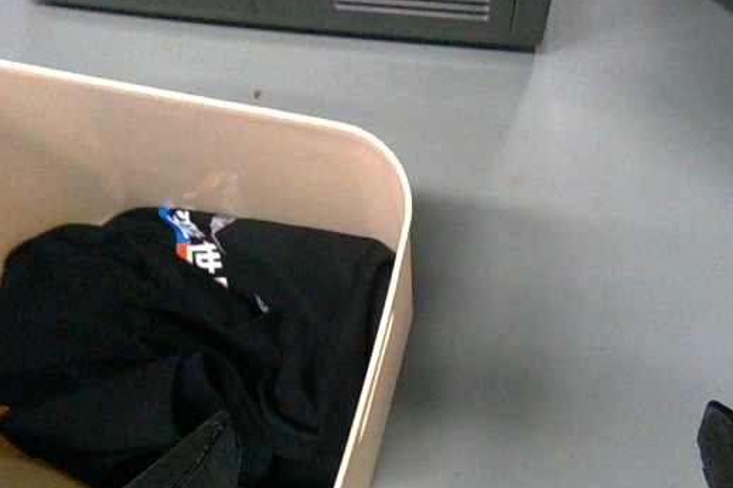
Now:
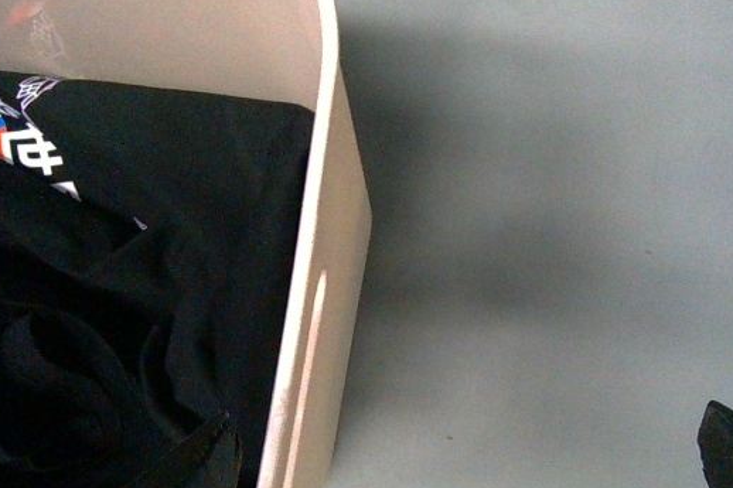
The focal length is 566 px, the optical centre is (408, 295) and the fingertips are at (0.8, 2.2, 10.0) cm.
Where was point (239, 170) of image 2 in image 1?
[337, 275]
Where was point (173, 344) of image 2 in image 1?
[281, 379]
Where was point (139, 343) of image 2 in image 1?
[258, 378]
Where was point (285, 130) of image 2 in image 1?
[366, 253]
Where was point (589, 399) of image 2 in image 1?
[559, 454]
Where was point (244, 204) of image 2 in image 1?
[337, 296]
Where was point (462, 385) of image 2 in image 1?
[467, 438]
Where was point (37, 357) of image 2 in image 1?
[202, 377]
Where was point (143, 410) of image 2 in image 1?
[262, 417]
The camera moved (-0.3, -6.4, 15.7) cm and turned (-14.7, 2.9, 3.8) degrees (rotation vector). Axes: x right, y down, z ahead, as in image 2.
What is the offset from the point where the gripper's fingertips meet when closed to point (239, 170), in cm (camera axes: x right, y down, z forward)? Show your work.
Match in image 1: (337, 275)
Lens distortion: small
Corrected for the turn = (337, 275) rotated by (14.7, -2.9, -3.8) degrees = (298, 130)
Disparity in x = 298 - 239 = 59 px
Pixels from centre = 298 - 408 = -110 px
Depth = (focal length × move right - pixels from centre × move ahead) / disparity = (566 × (-0.3) - (-110) × 15.7) / 59 = (-169.8 - (-1727)) / 59 = 1557.2 / 59 = 26.4 cm
Right of the camera = (x - centre x) × depth / focal length = (239 - 408) × 26.4 / 566 = -7.9 cm
Down from the camera = (y - centre y) × depth / focal length = (170 - 295) × 26.4 / 566 = -5.8 cm
Offset = (right, down, depth) - fingertips = (-7.9, -5.8, 26.4) - (0.8, 2.2, 10.0) = (-8.7, -8.0, 16.4) cm
Would closing now pinch that exact spot? no
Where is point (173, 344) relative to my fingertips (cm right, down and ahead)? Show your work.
Match in image 1: (281, 379)
Lens distortion: small
Corrected for the turn = (281, 379) rotated by (14.7, -2.9, -3.8) degrees = (252, 242)
Disparity in y = 242 - 344 = -102 px
Pixels from centre = 242 - 295 = -53 px
Depth = (focal length × move down - pixels from centre × move ahead) / disparity = (566 × (-6.4) - (-53) × 15.7) / (-102) = (-3622.4 - (-832.1)) / (-102) = -2790.3 / (-102) = 27.4 cm
Right of the camera = (x - centre x) × depth / focal length = (173 - 408) × 27.4 / 566 = -11.4 cm
Down from the camera = (y - centre y) × depth / focal length = (344 - 295) × 27.4 / 566 = 2.4 cm
Offset = (right, down, depth) - fingertips = (-11.4, 2.4, 27.4) - (0.8, 2.2, 10.0) = (-12.2, 0.2, 17.4) cm
Would closing now pinch that exact spot? no
